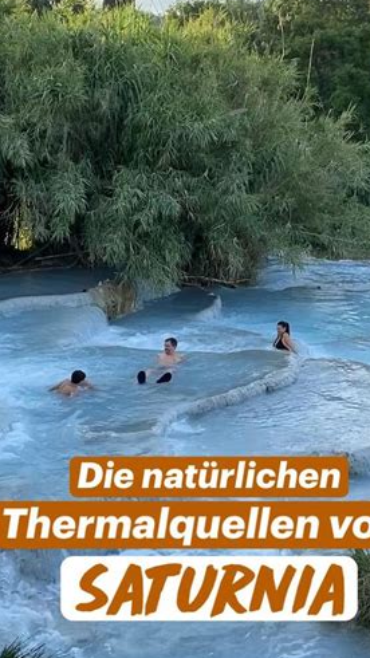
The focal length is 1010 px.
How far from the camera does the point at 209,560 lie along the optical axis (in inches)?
224

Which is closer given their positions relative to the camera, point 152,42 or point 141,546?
point 141,546

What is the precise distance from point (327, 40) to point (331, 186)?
8530 millimetres

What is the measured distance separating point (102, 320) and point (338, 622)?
700 cm

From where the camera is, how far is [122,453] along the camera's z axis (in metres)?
7.22

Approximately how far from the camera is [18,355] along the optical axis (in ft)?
33.2

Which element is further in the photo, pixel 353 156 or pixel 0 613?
pixel 353 156

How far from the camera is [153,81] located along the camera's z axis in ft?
44.1

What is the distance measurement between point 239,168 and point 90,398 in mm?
5738

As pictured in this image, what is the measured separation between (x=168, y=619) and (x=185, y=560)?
1.18ft

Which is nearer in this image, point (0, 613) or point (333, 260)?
point (0, 613)

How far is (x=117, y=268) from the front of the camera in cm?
1358

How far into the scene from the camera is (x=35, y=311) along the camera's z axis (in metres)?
11.8

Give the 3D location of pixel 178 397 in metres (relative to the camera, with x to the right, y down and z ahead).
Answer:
(-0.05, 0.58, 8.52)

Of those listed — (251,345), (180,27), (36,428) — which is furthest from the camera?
(180,27)

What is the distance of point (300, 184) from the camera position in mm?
14018

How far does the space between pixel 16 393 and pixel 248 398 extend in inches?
81.4

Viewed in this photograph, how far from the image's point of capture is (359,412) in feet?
26.4

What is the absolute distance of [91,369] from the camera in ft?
31.8

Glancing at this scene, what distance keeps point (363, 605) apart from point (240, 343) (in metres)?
6.10

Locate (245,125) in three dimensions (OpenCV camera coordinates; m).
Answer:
(0.82, -2.74, 13.65)

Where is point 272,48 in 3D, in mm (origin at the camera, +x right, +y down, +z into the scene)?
(1969, -6274, 22719)

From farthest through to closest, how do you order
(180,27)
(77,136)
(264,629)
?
(180,27) → (77,136) → (264,629)
